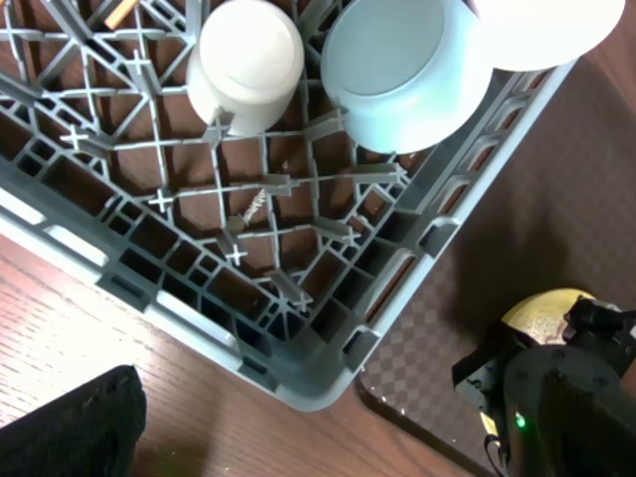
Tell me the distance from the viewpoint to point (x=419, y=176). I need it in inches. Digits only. 14.7
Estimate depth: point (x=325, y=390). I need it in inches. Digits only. 11.1
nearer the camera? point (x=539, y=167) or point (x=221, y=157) point (x=221, y=157)
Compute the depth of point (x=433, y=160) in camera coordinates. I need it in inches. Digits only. 14.6
